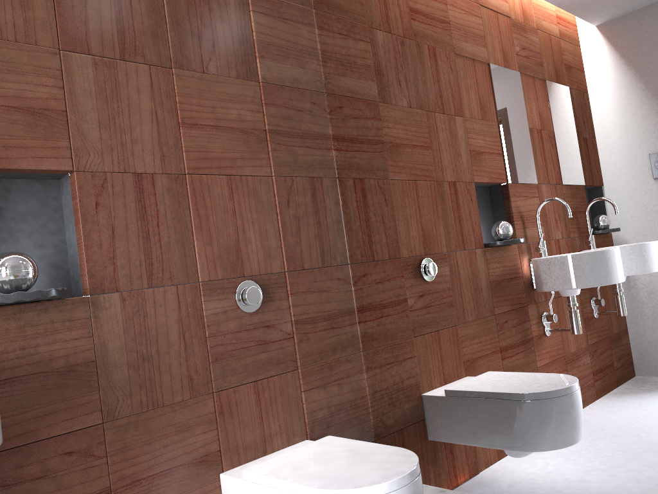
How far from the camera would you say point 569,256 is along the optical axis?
1480mm

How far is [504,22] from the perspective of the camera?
5.15ft

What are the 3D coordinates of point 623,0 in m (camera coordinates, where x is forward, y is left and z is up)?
(1.35, -0.70, 0.58)

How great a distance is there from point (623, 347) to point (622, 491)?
36 cm

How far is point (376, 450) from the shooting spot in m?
1.54

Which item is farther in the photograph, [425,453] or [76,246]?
[425,453]

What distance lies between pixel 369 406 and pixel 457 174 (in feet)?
2.89

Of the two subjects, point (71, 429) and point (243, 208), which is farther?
point (243, 208)

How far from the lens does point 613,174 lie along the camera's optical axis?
139cm

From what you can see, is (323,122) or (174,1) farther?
(323,122)

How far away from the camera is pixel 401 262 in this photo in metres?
1.88

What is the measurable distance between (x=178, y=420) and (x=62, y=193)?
686 mm

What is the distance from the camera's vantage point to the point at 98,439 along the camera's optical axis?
4.59 feet

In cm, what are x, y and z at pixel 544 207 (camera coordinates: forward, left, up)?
(152, -57, 11)

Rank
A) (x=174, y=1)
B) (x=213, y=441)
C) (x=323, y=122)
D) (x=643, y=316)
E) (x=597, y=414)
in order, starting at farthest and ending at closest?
(x=323, y=122) → (x=174, y=1) → (x=213, y=441) → (x=597, y=414) → (x=643, y=316)

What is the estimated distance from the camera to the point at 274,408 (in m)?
1.76

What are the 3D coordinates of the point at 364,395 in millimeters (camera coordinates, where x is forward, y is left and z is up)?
(2019, -124, -527)

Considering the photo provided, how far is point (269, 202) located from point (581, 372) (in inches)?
41.0

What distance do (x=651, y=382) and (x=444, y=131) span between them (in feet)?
2.88

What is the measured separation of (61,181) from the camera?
1523mm

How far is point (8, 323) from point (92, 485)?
1.44 feet

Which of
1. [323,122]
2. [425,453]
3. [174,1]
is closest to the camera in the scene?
[174,1]

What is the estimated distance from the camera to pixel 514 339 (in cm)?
161
